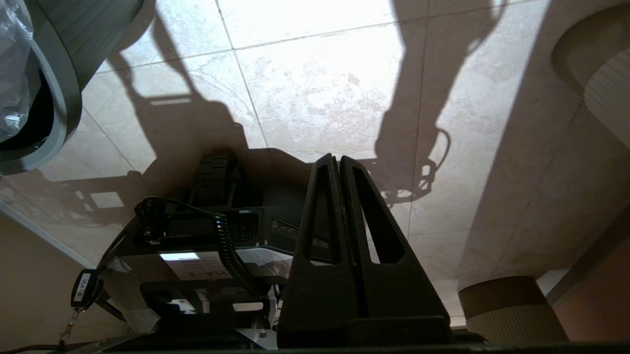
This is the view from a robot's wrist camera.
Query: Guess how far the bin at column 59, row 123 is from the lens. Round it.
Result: Roughly 26 cm.
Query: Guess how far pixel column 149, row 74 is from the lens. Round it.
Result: Roughly 52 cm.
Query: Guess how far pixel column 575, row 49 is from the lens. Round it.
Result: Roughly 47 cm.
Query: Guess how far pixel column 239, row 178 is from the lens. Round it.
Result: Roughly 61 cm.
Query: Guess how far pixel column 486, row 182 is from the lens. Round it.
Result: Roughly 74 cm.
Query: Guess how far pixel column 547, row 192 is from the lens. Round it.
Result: Roughly 77 cm.
